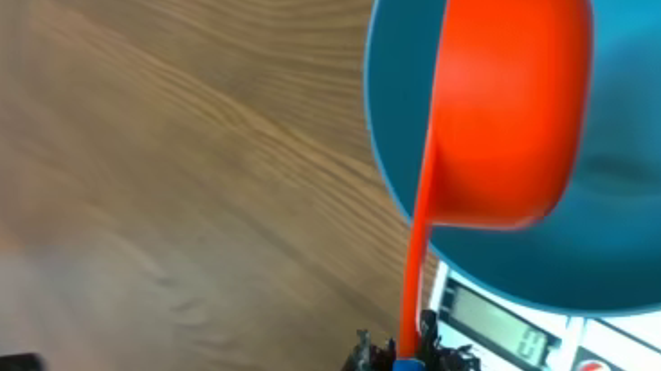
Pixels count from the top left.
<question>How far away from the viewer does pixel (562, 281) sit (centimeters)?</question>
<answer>18.7 centimeters.</answer>
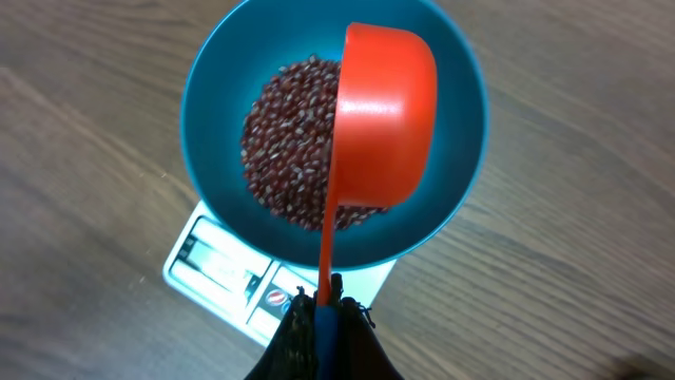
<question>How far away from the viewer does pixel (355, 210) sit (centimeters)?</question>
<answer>23.8 centimeters.</answer>
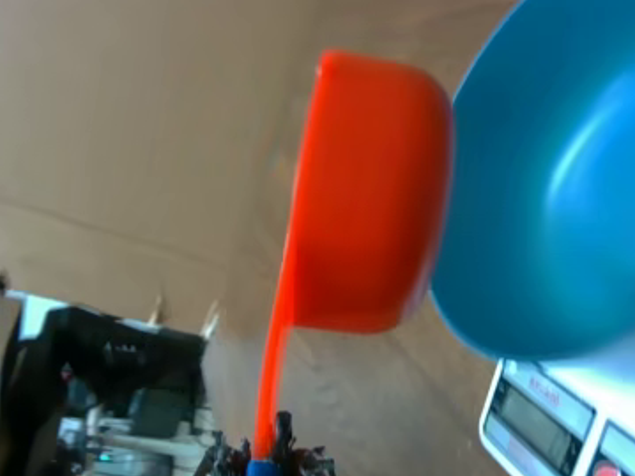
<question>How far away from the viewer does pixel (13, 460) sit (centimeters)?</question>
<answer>24.8 centimeters.</answer>
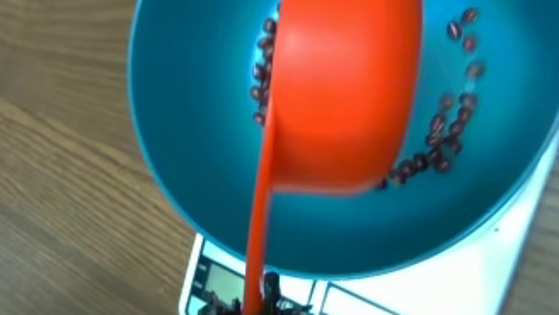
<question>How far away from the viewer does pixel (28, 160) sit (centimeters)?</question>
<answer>39.5 centimeters.</answer>
